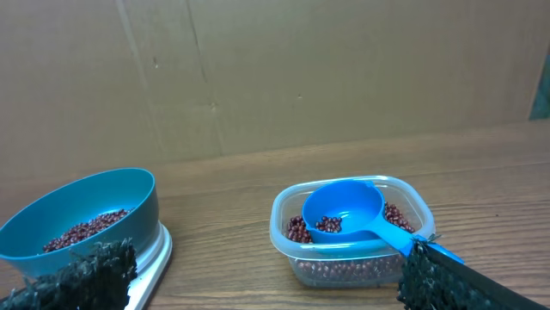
Q: In terms of depth, which comes first from the camera: the point at [156, 171] or the point at [424, 292]?
A: The point at [424, 292].
Q: Could you estimate how far the point at [118, 96] is from the camera? Round it. Spell it out.
A: Sixty-one centimetres.
Q: Which of the two, the point at [205, 263] or the point at [254, 183], is further from the camera?
A: The point at [254, 183].
Q: the camera and the point at [378, 25] less than 90 centimetres apart? (Y/N)
A: Y.
Q: What depth does the camera see the point at [94, 12] at? Round it. Spell it out.
A: Fifty-four centimetres.
Q: Find the real distance, not the image one, between the point at [424, 292] and the point at [205, 263]. Round it. Spell it out.
A: Thirty-one centimetres.
